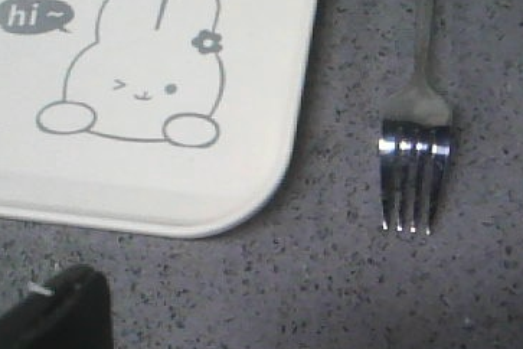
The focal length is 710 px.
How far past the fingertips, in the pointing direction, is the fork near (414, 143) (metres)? 0.134 metres
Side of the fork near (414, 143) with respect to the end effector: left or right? right
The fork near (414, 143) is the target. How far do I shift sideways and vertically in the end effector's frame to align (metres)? right by 0.026 metres, down by 0.026 metres
